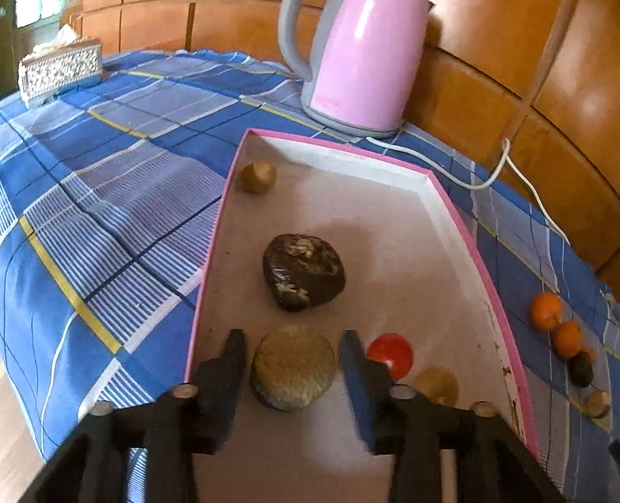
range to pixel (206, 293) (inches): 5.0
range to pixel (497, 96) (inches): 14.4
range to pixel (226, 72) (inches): 17.6
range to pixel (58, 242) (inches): 5.6
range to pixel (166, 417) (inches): 2.3
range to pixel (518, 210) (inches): 15.0
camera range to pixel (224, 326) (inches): 5.6
